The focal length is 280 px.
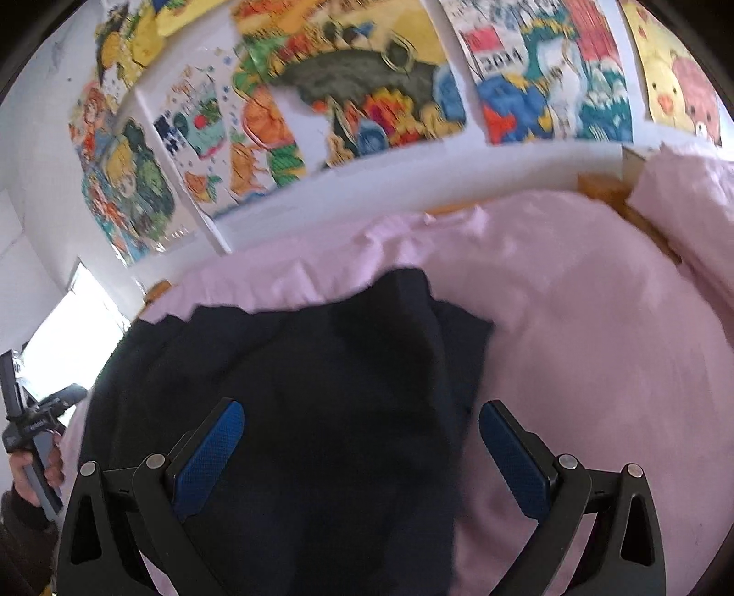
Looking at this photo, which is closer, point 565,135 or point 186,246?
point 565,135

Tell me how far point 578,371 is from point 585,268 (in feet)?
0.279

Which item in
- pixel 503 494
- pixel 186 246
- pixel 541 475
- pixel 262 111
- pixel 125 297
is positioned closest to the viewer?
pixel 541 475

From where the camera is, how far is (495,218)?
265 millimetres

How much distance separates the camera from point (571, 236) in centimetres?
18.4

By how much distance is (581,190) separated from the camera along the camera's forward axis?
251 mm

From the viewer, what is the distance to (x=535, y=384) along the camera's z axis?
0.151 m

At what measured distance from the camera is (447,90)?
258 millimetres

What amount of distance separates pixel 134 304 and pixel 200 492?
122.6 cm

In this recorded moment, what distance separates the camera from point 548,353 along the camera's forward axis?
153mm

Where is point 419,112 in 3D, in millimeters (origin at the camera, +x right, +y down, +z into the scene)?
(77, -275, 292)

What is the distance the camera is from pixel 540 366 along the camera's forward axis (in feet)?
0.505

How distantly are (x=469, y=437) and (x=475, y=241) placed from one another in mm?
192

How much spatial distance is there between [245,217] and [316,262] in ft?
0.770

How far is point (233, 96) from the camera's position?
300mm

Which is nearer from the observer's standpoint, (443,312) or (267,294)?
(443,312)

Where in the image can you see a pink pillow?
[688, 197]

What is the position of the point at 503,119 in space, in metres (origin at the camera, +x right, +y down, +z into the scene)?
(0.186, -0.262, 0.264)
